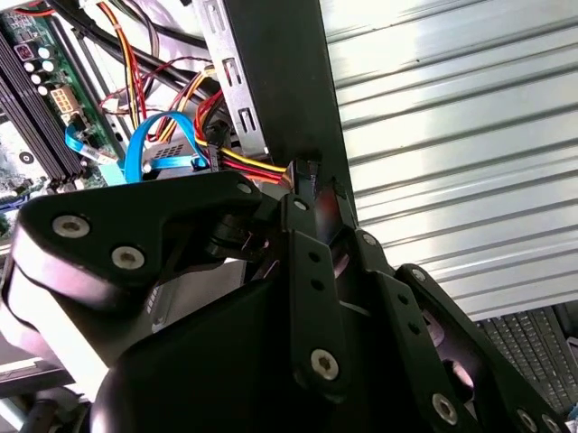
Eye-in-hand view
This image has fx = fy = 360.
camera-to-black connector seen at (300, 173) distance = 15.2 centimeters.
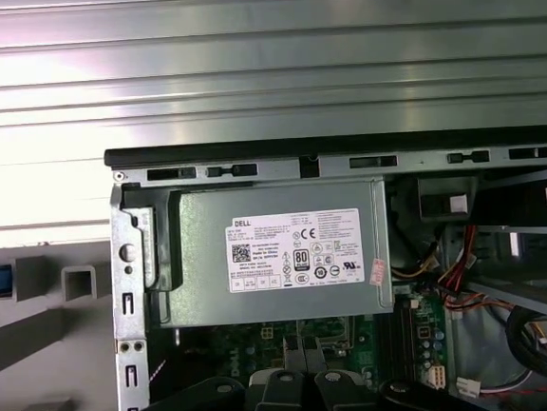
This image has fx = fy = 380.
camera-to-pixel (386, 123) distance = 38.3 centimeters.
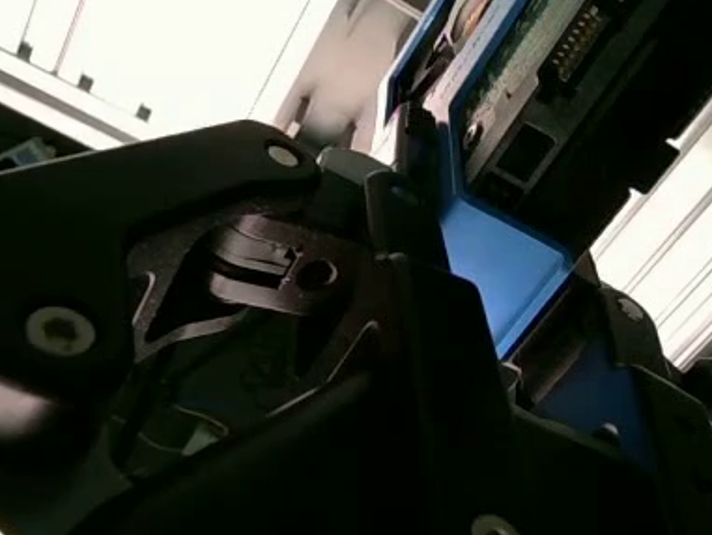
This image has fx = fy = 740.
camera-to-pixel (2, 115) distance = 140.0 centimeters.
